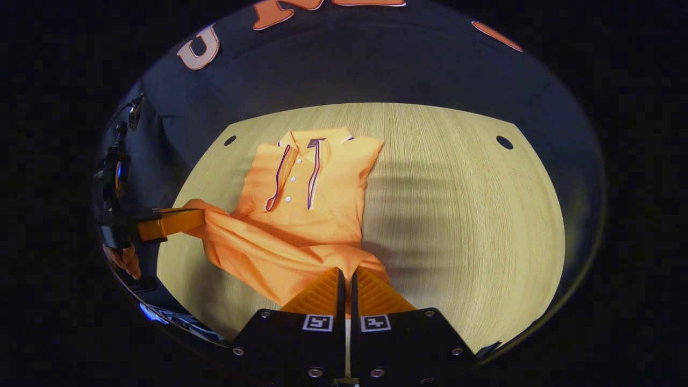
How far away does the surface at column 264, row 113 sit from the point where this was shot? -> About 510 mm.
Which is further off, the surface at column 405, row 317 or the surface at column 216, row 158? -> The surface at column 216, row 158.
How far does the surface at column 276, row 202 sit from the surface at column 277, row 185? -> About 34 mm.
